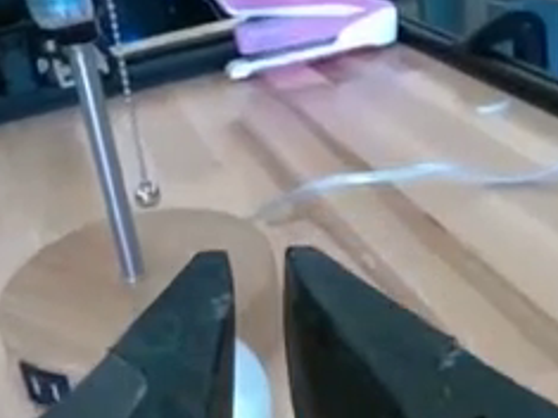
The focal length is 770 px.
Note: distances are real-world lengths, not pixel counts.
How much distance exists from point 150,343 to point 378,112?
1.747ft

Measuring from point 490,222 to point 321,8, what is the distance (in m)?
0.335

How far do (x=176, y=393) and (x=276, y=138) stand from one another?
0.514 meters

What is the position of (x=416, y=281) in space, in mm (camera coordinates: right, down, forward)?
(67, 35, 398)

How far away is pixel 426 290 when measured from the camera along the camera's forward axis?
1.278ft

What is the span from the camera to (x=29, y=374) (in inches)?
13.26

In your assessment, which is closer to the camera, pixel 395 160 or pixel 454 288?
pixel 454 288

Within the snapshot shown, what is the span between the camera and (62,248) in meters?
0.404

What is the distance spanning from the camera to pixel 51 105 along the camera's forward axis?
0.698 meters

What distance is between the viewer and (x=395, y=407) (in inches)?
2.65

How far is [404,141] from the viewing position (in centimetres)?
53.9

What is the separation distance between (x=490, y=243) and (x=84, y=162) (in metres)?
0.316

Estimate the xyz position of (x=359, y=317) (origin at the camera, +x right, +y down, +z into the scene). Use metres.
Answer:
(0.008, 0.011, 0.082)

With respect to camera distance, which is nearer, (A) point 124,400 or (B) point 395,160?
(A) point 124,400

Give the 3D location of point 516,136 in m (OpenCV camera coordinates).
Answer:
(0.154, -0.049, 0.523)

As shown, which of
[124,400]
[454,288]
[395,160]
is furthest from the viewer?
[395,160]

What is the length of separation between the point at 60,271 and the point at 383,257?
17.0 centimetres

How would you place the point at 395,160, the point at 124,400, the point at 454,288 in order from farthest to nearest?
the point at 395,160 → the point at 454,288 → the point at 124,400

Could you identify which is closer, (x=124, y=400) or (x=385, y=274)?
(x=124, y=400)

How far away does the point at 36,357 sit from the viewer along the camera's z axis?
1.096 ft

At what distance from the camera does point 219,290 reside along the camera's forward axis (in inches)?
3.47

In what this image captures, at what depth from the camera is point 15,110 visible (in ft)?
2.266
